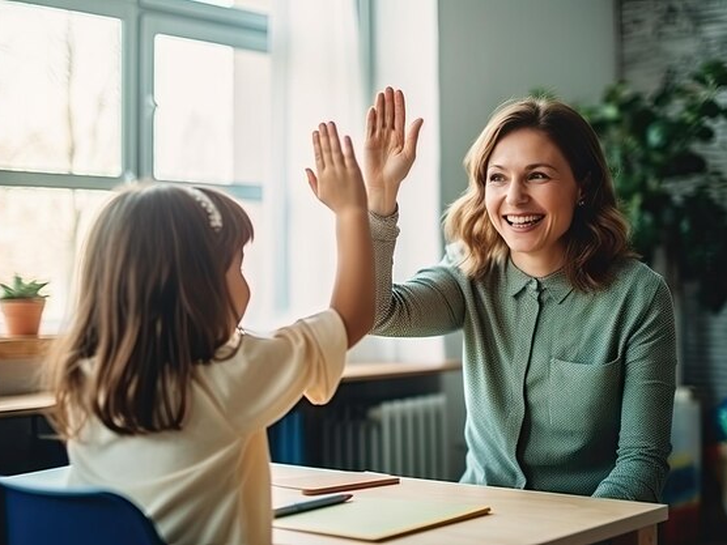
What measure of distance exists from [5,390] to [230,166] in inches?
44.9

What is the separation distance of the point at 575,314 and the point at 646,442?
0.28 m

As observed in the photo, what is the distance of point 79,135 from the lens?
12.4ft

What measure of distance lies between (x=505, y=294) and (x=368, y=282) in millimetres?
777

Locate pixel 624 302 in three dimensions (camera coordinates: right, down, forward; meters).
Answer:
(0.47, 0.05, 2.24)

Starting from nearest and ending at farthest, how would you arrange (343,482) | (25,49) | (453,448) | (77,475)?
(77,475) < (343,482) < (25,49) < (453,448)

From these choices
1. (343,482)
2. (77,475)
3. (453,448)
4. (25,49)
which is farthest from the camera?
(453,448)

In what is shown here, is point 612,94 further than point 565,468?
Yes

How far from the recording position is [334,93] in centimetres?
430

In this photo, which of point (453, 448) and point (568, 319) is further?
point (453, 448)

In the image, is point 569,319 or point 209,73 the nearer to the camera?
point 569,319

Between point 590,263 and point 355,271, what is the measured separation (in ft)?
2.63

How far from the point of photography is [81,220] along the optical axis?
3.77 meters

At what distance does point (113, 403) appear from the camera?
56.8 inches

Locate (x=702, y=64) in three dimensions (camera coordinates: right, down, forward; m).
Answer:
(1.33, -0.82, 4.85)

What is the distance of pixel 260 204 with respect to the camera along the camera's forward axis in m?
4.29

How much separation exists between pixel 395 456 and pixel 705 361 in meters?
1.63

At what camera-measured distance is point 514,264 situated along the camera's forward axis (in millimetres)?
2387

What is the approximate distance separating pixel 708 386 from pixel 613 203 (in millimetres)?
3020

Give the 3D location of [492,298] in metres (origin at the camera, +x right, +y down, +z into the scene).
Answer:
(0.25, 0.05, 2.38)

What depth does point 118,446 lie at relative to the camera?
1472 mm

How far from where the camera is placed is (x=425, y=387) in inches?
181

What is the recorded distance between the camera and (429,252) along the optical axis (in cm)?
446
